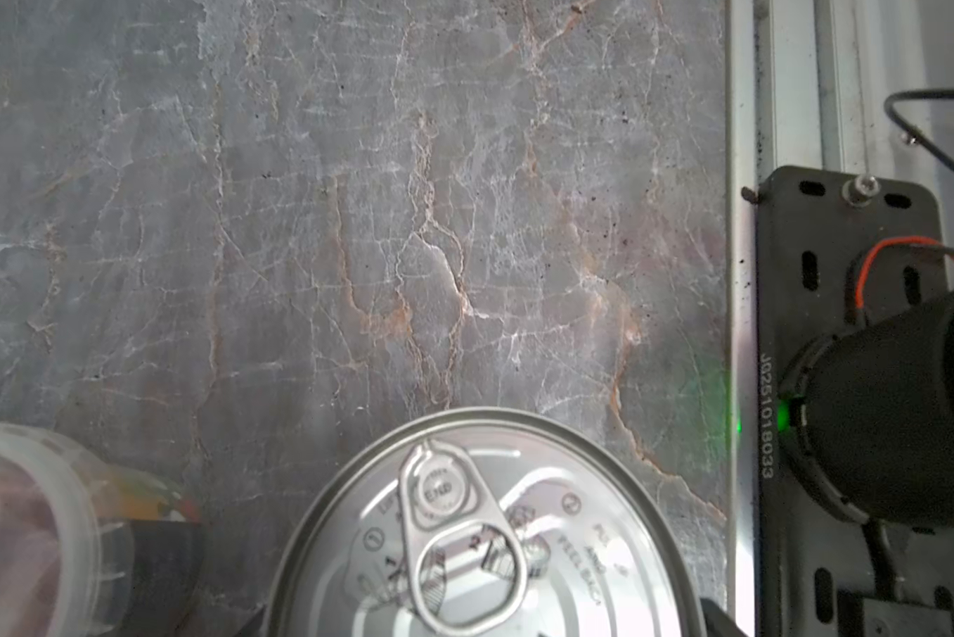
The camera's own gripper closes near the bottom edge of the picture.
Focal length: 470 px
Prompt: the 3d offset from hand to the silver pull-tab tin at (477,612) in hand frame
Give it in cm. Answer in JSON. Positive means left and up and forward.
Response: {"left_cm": 0.0, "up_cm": 2.1, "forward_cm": -1.2}

